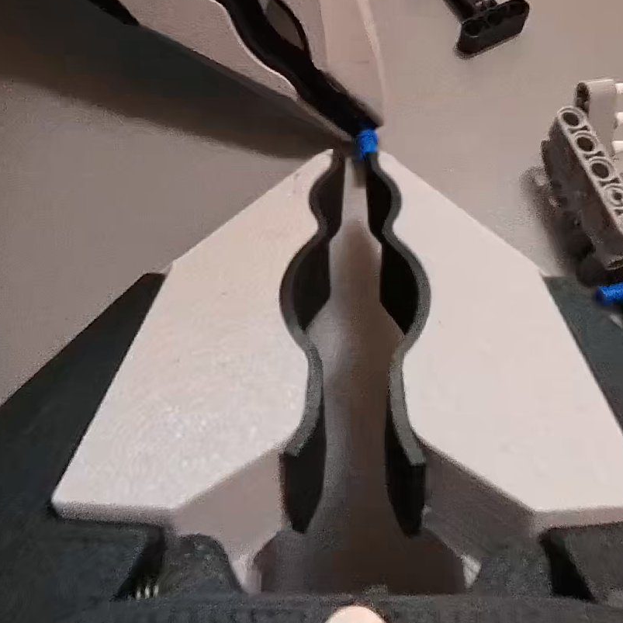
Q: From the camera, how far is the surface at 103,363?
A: About 8 cm from the camera.
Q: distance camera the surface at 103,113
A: 18 cm from the camera.
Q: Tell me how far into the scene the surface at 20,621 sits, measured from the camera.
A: It's roughly 6 cm from the lens.
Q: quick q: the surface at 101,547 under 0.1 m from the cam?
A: yes
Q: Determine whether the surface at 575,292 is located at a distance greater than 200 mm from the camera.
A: no
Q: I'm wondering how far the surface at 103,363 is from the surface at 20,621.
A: Somewhere around 3 cm.
